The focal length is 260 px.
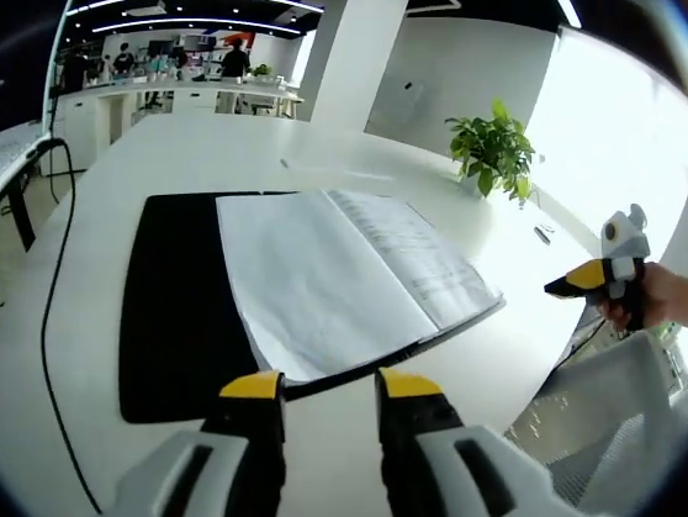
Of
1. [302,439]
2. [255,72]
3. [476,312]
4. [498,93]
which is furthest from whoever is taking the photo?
[255,72]

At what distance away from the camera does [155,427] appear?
11.3cm

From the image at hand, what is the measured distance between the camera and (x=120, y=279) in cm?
18.8

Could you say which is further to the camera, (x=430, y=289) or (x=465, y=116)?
(x=465, y=116)

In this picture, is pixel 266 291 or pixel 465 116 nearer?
pixel 266 291

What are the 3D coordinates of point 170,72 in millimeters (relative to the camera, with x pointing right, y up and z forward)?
(-2039, 2230, 1966)

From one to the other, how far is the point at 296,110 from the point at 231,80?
68.28 inches

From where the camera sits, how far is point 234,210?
1.092 ft

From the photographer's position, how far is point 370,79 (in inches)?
98.18

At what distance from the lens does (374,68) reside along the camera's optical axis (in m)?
2.405

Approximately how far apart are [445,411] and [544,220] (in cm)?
161.5

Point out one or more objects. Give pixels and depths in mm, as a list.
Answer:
- potted plant (493, 148): 731 mm

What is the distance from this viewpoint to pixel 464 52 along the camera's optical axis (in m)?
2.146

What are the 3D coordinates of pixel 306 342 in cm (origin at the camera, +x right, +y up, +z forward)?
(-3.1, -7.2, 21.2)

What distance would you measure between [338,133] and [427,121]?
95.33 inches

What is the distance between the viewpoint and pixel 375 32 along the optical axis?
6.767 ft

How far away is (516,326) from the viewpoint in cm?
32.1

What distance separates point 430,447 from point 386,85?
13.290 ft
